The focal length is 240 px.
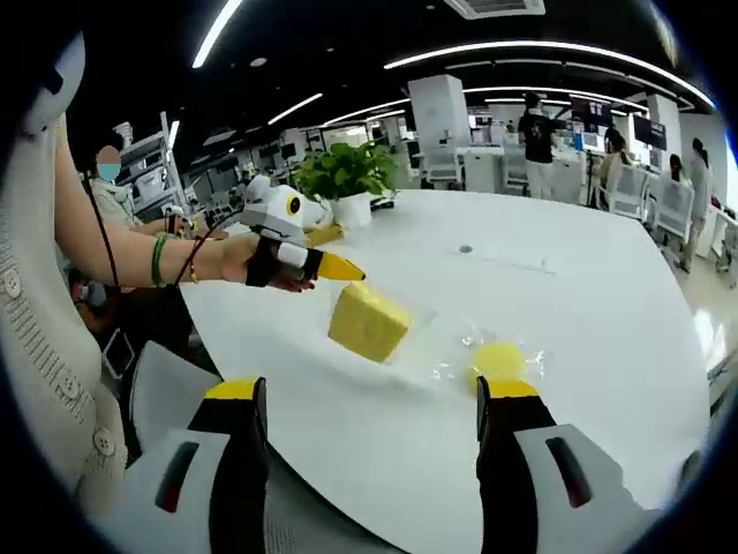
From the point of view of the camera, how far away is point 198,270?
28.4cm

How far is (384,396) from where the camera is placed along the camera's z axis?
0.307 metres

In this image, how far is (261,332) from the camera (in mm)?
475

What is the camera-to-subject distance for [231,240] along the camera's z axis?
28.7 cm

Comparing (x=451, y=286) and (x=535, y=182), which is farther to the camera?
(x=535, y=182)

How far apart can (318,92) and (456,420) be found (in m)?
5.759

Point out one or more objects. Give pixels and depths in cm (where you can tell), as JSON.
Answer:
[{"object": "white table", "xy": [600, 312]}, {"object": "smaller round yellow sample", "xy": [499, 360], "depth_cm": 26.9}, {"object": "yellow block", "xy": [369, 322], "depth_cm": 26.3}, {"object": "potted plant", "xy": [346, 179], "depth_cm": 74.2}]

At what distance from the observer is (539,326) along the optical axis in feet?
1.104

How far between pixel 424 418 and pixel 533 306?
28.6 centimetres

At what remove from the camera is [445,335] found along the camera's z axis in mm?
381

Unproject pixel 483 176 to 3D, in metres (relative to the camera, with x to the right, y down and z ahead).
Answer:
(1.461, -1.254, 2.742)

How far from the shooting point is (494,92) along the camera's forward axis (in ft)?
14.143

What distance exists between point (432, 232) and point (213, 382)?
27.56 inches

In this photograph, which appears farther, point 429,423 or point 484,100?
point 484,100

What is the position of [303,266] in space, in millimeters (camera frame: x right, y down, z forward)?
(-77, -8, 270)

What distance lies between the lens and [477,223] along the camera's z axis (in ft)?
2.413

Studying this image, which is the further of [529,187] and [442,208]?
[529,187]

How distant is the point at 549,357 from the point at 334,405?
1.079 ft
